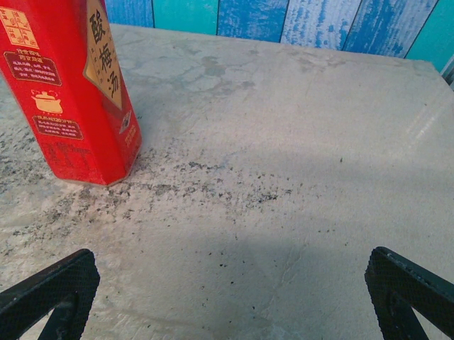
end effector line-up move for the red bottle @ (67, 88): left: 9 centimeters, up: 4 centimeters
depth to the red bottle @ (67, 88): 15 centimeters
